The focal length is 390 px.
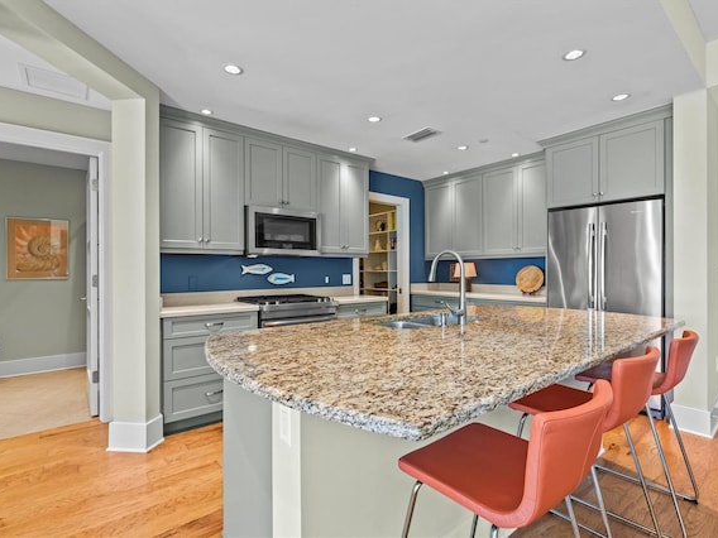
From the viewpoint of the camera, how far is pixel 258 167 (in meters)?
3.54

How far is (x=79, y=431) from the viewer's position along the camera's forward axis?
9.35 feet

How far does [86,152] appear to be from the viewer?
295 cm

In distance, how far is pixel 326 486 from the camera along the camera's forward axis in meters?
1.04

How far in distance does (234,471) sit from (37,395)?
3.36 meters

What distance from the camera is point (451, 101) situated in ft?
9.52

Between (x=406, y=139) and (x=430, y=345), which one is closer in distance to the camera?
(x=430, y=345)

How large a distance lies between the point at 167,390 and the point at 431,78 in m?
2.85

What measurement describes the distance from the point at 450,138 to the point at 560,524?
310 centimetres

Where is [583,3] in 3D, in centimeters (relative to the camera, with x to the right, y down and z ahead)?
(106, -126, 183)

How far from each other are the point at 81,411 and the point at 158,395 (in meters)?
1.11

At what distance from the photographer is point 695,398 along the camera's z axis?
2.81 metres

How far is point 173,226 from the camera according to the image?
10.1ft

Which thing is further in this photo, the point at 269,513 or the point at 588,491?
the point at 588,491

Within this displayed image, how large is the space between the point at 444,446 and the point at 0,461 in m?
2.86

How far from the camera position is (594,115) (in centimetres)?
313

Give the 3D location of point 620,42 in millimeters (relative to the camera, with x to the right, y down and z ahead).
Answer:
(1444, -1255, 2130)

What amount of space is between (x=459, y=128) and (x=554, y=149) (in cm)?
99

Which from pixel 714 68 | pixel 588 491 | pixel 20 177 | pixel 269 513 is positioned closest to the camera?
pixel 269 513

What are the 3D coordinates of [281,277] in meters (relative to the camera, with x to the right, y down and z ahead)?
(-0.81, 0.09, 4.01)

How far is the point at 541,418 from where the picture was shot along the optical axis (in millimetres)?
767

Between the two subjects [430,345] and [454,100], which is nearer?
[430,345]

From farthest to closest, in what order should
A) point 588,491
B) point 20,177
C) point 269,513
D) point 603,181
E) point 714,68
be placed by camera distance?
point 20,177, point 603,181, point 714,68, point 588,491, point 269,513
